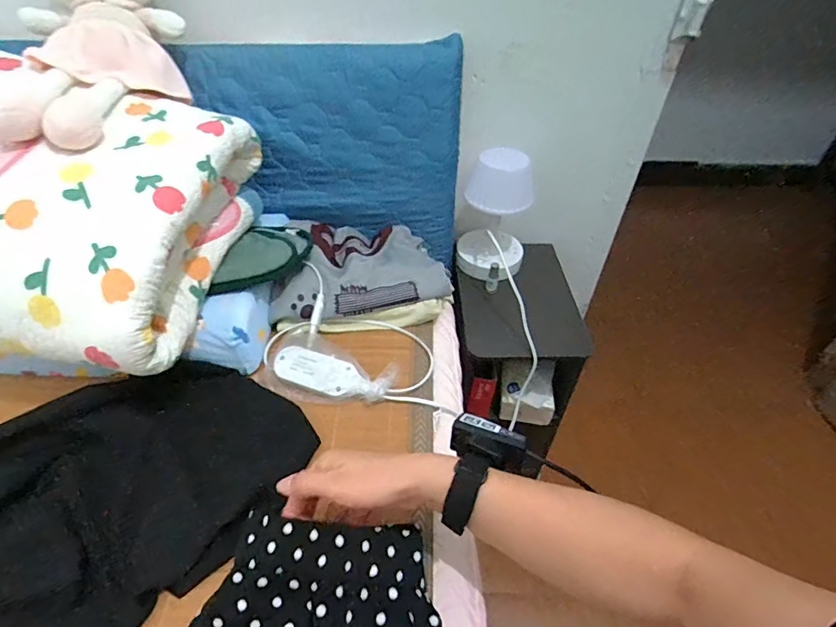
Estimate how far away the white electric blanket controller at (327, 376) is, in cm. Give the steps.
Edges: (274, 358), (383, 394)
Physical span ~ 14.7 cm
Span in pixels = sqrt((383 - 274)**2 + (394 - 358)**2) = 115 px
Focal length ~ 470 px
Depth = focal length * physical span / span in pixels = 470 * 14.7 / 115 = 60.1 cm
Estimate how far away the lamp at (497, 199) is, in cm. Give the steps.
Edges: (514, 149), (488, 292)
Physical span ~ 25.0 cm
Span in pixels = sqrt((514 - 488)**2 + (292 - 149)**2) = 145 px
Depth = focal length * physical span / span in pixels = 470 * 25.0 / 145 = 81.0 cm
